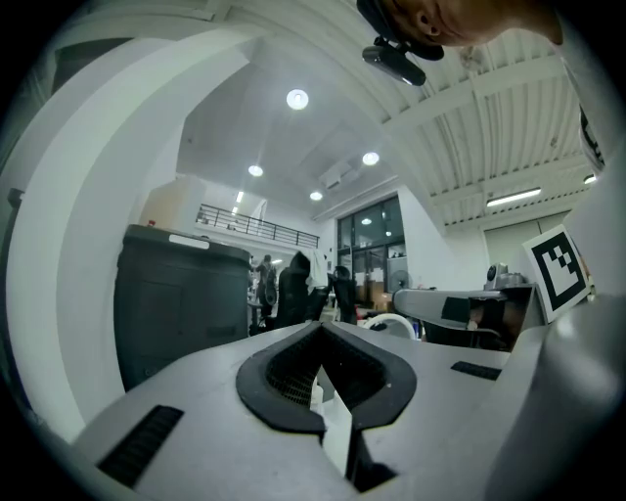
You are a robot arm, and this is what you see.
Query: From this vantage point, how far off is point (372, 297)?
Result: About 5.155m
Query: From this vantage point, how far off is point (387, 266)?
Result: About 5.016m
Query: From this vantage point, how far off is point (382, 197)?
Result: About 5.283m
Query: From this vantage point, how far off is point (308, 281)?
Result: About 1.018m
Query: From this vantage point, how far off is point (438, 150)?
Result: About 1.456m
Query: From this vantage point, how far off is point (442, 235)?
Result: About 3.548m
